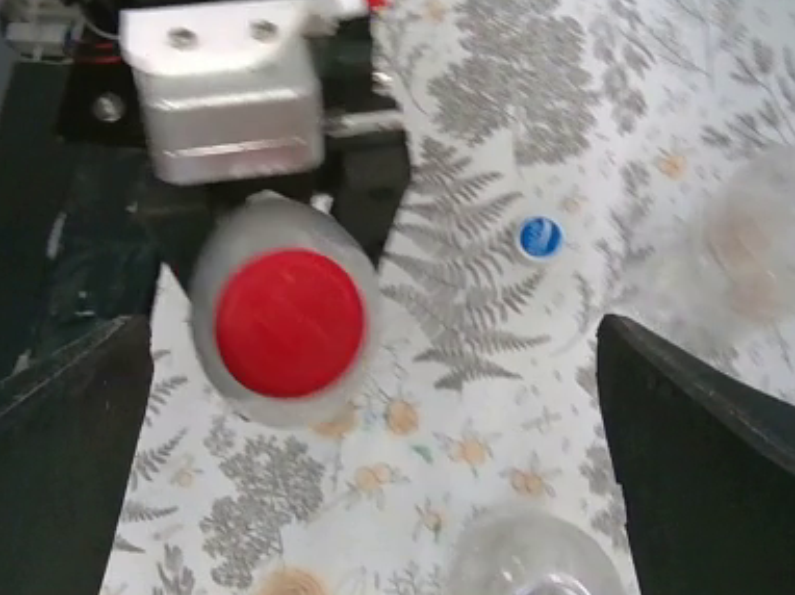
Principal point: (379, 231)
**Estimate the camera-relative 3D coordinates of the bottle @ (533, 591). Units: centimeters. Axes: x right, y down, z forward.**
(8.1, 18.9, 42.7)

